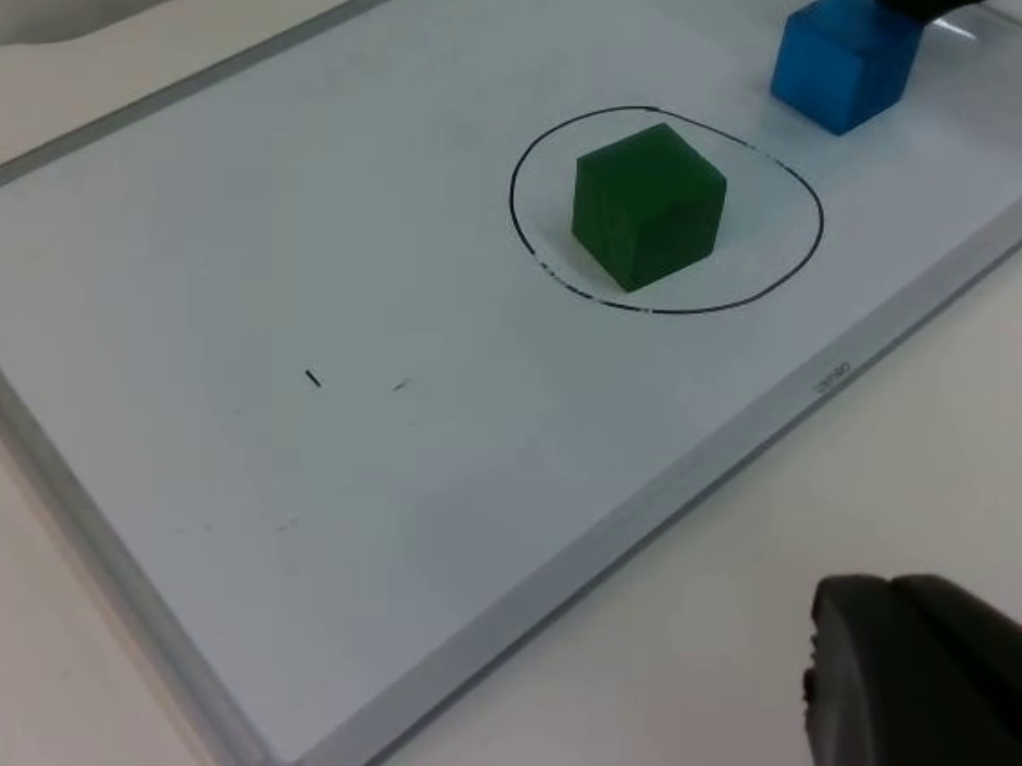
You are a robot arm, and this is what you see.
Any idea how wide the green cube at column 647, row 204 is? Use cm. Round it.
7 centimetres

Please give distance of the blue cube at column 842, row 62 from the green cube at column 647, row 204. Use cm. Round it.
17 centimetres

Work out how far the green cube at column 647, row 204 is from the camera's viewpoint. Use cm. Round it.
49 centimetres

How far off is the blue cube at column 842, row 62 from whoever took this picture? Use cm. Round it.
58 centimetres

